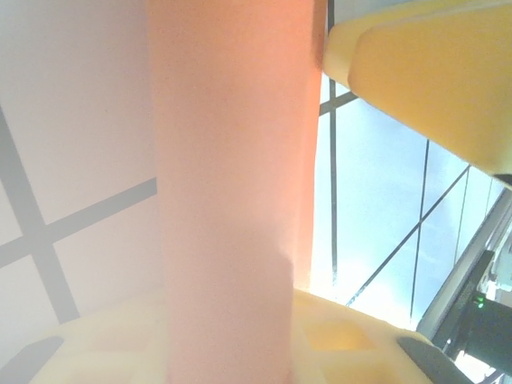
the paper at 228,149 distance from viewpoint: 47mm
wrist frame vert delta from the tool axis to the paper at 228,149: up 54mm
